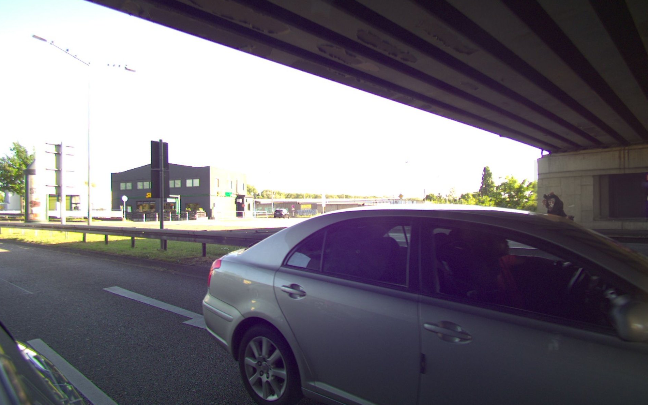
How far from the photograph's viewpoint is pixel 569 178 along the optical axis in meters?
20.8

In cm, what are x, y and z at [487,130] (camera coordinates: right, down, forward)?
(771, -331, 1621)

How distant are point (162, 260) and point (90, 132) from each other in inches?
583

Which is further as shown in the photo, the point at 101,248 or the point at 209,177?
the point at 209,177

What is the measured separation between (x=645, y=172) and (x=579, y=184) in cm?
289

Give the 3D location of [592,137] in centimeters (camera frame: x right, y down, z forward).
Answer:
(1599, -377, 2059)

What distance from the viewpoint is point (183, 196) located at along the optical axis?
1913 inches

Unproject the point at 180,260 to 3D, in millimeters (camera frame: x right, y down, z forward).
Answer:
(-3665, 1445, 8595)

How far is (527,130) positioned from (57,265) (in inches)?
749

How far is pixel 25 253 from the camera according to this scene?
40.4 feet

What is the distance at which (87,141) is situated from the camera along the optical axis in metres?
18.9

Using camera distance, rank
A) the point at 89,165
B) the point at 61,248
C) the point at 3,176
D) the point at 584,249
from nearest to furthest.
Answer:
the point at 584,249 < the point at 61,248 < the point at 89,165 < the point at 3,176

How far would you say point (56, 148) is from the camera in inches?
811

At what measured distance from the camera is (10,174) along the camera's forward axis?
4140 centimetres

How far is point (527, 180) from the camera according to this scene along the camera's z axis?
4970 cm

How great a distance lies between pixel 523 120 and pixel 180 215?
135ft

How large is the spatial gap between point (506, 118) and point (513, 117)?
1.49 m

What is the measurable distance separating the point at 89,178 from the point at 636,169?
30203 millimetres

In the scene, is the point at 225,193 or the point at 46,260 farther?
the point at 225,193

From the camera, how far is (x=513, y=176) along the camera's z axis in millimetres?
48708

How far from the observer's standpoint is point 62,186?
67.5 feet

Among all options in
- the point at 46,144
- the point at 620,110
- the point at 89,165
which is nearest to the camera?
the point at 620,110

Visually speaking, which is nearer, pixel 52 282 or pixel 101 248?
pixel 52 282
